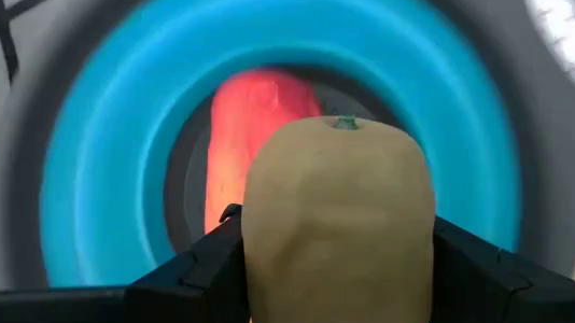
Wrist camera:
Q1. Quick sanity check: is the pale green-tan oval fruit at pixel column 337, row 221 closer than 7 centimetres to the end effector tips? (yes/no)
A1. yes

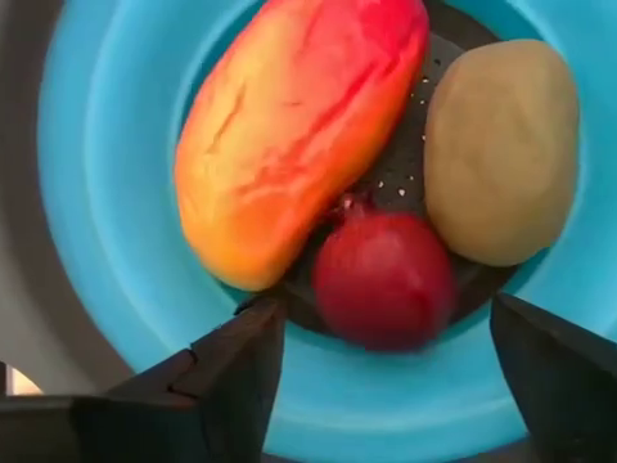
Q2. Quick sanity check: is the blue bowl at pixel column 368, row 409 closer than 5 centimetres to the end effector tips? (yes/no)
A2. yes

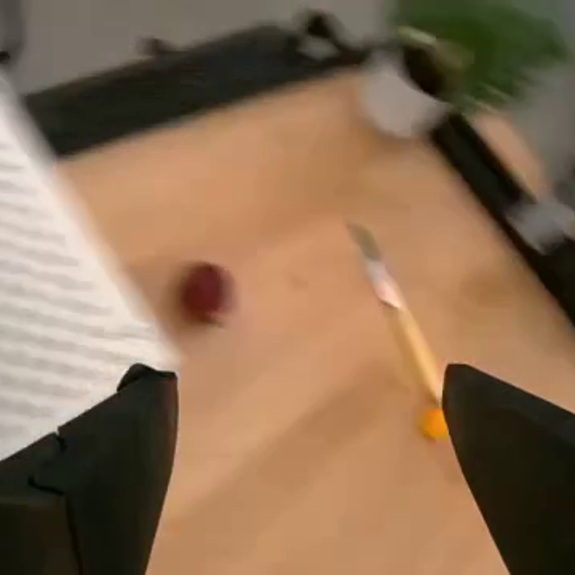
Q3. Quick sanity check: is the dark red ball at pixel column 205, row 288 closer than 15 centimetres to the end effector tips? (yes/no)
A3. no

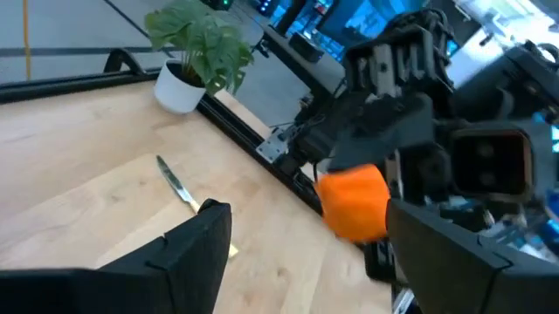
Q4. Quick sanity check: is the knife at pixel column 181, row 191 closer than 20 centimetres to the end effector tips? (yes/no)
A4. no

